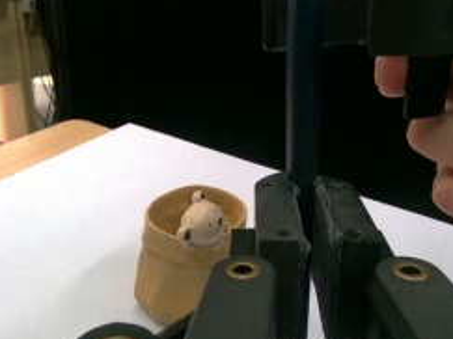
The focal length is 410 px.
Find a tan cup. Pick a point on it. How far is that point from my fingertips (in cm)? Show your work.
Where the fingertips would meet: pixel (297, 210), depth ≈ 11.2 cm
Tan cup: pixel (187, 250), depth ≈ 25.8 cm
Forward = object depth - fingertip depth = 25.8 - 11.2 = 14.6 cm
Right of the fingertips ≈ -5.7 cm
Down from the fingertips ≈ 2.8 cm
Distance = √(forward² + right² + down²) = √(14.6² + (-5.7)² + 2.8²) = 15.9 cm
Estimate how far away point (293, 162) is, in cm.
8.8
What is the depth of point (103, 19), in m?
1.221
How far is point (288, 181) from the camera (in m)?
0.090
